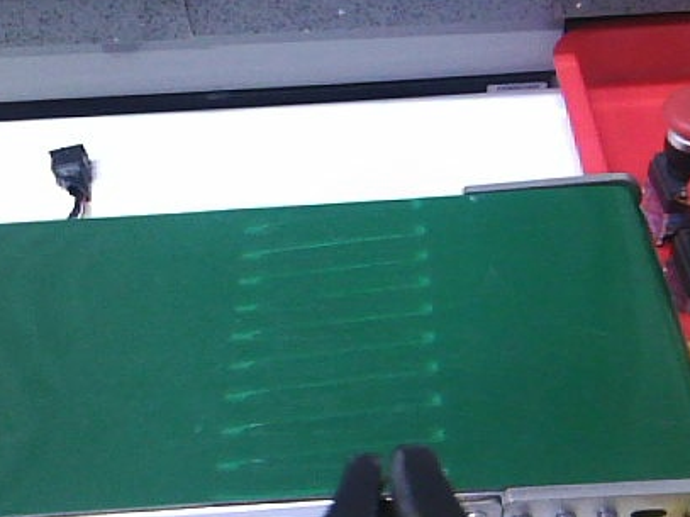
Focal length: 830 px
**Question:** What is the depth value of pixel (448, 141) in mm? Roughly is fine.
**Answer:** Roughly 514 millimetres

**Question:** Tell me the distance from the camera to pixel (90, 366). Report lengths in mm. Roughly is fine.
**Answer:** Roughly 327 millimetres

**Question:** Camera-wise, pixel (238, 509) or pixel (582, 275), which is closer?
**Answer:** Pixel (238, 509)

